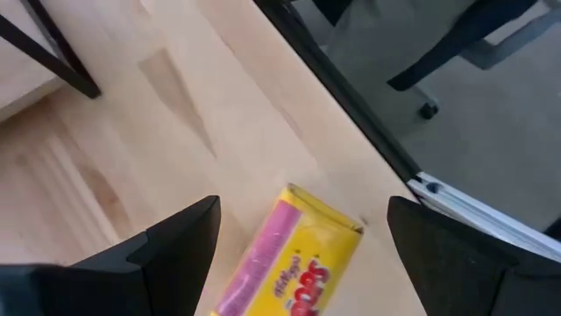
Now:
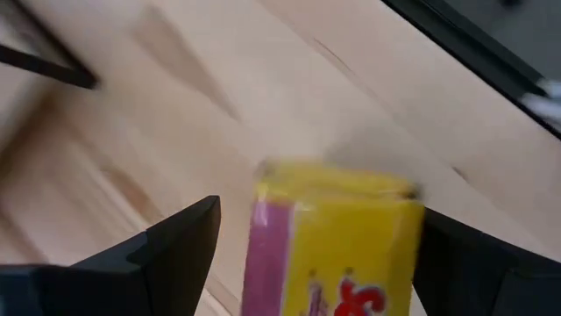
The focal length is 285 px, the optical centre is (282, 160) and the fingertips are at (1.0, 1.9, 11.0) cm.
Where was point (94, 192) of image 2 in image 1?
[64, 185]
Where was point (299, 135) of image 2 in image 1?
[258, 175]
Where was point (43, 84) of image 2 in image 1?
[53, 84]
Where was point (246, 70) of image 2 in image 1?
[228, 118]
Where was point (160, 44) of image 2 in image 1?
[162, 80]
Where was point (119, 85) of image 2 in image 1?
[117, 101]
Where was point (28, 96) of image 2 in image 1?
[37, 90]
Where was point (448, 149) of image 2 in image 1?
[360, 204]
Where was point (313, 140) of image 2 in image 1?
[269, 180]
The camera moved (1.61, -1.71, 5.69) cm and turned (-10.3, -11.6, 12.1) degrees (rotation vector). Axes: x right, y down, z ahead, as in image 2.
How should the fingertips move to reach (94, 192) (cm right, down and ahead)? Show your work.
Same point in image 1: (64, 185)
Lens distortion: small
Corrected for the turn = (64, 185) rotated by (10.3, 11.6, -12.1) degrees = (149, 168)
Parallax in x = 149 − 94 = 55 px
Pixels from centre = 149 − 282 = -133 px
Depth = (focal length × move right − pixels from centre × move ahead) / parallax = (285 × 1.61 − (-133) × 5.69) / 55 = (458.85 − (-756.77)) / 55 = 1215.62 / 55 = 22.1 cm
Right of the camera ≈ -14.8 cm
Down from the camera ≈ 2.5 cm
Offset = (right, down, depth) − fingertips = (-14.8, 2.5, 22.1) − (1.0, 1.9, 11.0) = (-15.8, 0.6, 11.1) cm
Would the fingertips close on that exact spot? no
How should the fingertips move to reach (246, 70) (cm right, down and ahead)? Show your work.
Same point in image 1: (228, 118)
Lens distortion: small
Corrected for the turn = (228, 118) rotated by (10.3, 11.6, -12.1) degrees = (272, 72)
Parallax in x = 272 − 246 = 26 px
Pixels from centre = 272 − 282 = -10 px
Depth = (focal length × move right − pixels from centre × move ahead) / parallax = (285 × 1.61 − (-10) × 5.69) / 26 = (458.85 − (-56.9)) / 26 = 515.75 / 26 = 19.8 cm
Right of the camera = (x − centre x) × depth / focal length = (246 − 282) × 19.8 / 285 = -2.5 cm
Down from the camera = (y − centre y) × depth / focal length = (70 − 160) × 19.8 / 285 = -6.3 cm
Offset = (right, down, depth) − fingertips = (-2.5, -6.3, 19.8) − (1.0, 1.9, 11.0) = (-3.5, -8.2, 8.8) cm
Would the fingertips close on that exact spot? no
